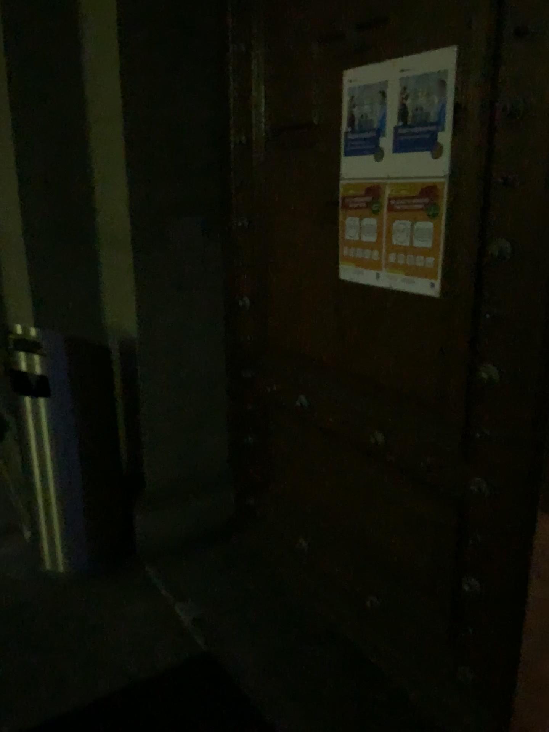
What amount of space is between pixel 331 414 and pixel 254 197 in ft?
2.87

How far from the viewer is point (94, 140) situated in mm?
2469

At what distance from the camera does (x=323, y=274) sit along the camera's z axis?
2029mm

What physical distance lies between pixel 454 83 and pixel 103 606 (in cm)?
209

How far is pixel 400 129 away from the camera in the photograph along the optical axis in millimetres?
1633

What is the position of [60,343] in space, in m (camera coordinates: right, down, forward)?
(-0.77, -0.05, 2.21)

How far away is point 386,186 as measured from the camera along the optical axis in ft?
5.61

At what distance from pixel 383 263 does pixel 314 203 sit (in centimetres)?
38

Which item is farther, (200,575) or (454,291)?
(200,575)

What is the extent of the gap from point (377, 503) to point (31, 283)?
181 centimetres

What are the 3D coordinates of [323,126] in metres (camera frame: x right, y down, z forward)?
(0.15, -0.72, 1.91)

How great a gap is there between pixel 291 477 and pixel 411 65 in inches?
59.5

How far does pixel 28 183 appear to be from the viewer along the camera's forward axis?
263cm

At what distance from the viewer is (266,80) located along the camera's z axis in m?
2.14

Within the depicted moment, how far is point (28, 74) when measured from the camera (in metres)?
2.49

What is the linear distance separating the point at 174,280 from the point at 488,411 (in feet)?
4.56

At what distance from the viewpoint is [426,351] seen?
66.9 inches

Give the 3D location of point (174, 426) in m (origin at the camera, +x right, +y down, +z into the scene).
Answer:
(-0.42, 0.29, 2.60)

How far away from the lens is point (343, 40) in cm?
177
